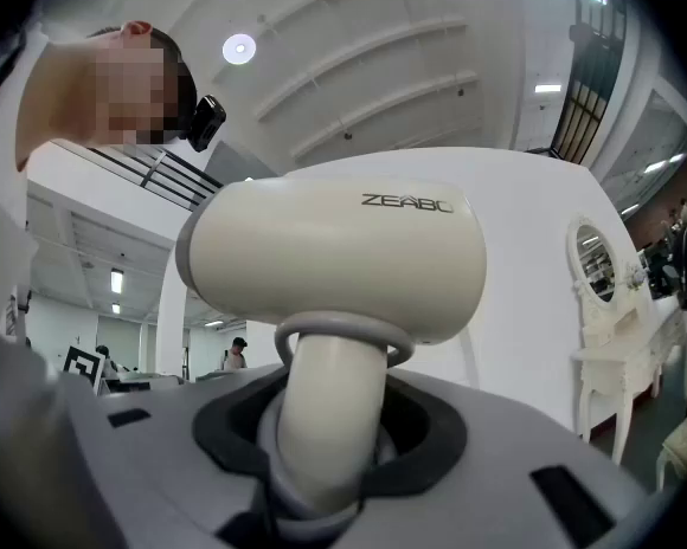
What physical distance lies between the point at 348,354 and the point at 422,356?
1278mm

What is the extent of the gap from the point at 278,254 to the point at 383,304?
1.73 inches

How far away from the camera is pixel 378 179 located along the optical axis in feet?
0.25

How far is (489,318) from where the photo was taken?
0.92 metres

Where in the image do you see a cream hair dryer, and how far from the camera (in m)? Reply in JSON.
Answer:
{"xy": [333, 260], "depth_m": 0.064}

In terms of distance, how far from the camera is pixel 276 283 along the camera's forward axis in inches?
2.65

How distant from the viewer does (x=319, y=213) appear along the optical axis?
2.69 inches

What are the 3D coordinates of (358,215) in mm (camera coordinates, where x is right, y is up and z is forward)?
(6, 23, 67)

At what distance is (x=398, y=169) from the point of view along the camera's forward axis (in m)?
1.58

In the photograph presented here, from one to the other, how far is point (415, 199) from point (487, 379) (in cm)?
112.5

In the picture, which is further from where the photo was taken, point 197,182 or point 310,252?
point 197,182

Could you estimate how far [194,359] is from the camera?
4870 mm

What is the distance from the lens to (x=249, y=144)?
3033mm

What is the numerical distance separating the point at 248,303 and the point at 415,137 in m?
5.49

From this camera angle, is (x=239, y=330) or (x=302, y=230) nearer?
(x=302, y=230)

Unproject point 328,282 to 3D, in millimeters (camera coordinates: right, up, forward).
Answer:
(-5, -3, 65)

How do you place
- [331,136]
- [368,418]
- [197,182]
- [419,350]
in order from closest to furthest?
[368,418]
[419,350]
[197,182]
[331,136]

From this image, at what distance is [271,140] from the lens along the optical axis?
3.67 metres
